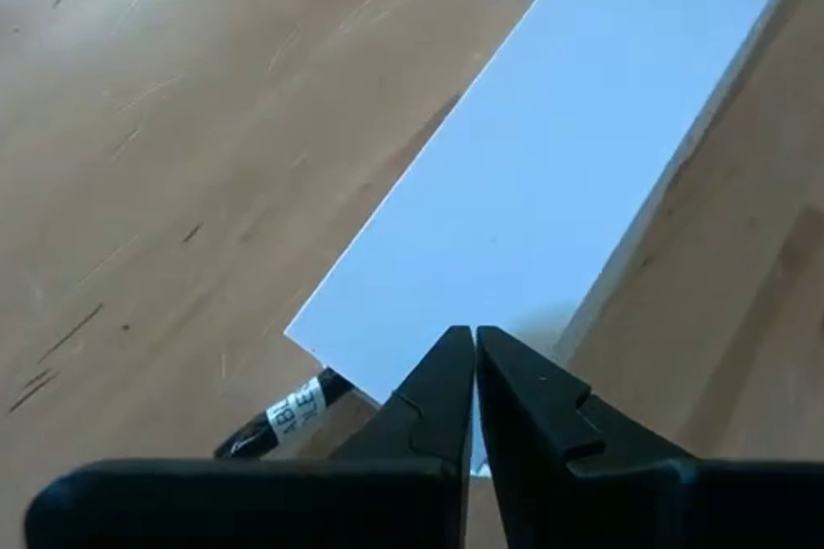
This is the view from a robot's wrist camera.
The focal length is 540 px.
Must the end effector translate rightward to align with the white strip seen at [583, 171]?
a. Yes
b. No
a.
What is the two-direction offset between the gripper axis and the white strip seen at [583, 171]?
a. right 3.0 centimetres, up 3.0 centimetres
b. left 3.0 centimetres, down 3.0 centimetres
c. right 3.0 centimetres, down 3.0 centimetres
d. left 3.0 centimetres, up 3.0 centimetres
a.
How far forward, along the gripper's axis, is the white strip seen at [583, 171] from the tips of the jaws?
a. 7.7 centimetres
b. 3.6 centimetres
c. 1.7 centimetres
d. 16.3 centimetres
b.
